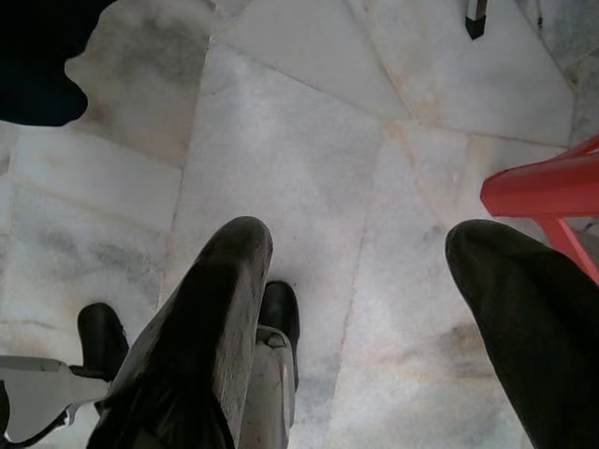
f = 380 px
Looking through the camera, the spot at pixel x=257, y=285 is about 9.0 centimeters away.
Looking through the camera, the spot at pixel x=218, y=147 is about 62.9 centimeters away.
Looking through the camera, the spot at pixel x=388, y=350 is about 61.8 centimeters away.
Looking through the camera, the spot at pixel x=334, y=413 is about 62.2 centimeters away.
